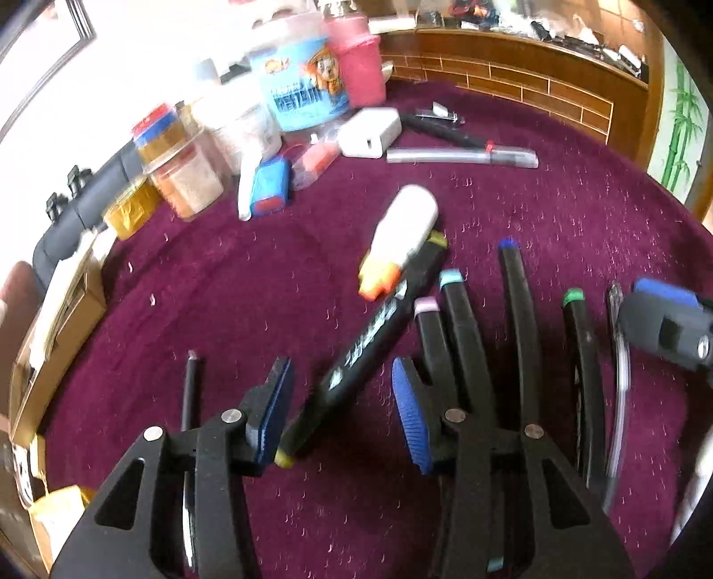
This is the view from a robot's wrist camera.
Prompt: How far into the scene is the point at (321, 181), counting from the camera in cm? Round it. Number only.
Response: 24

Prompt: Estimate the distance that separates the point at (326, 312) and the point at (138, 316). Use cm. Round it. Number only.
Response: 20

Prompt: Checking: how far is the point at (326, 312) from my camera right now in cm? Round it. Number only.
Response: 16

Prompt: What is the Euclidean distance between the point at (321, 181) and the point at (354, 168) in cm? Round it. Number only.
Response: 3

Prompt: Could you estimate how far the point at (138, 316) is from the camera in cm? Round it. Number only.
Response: 21

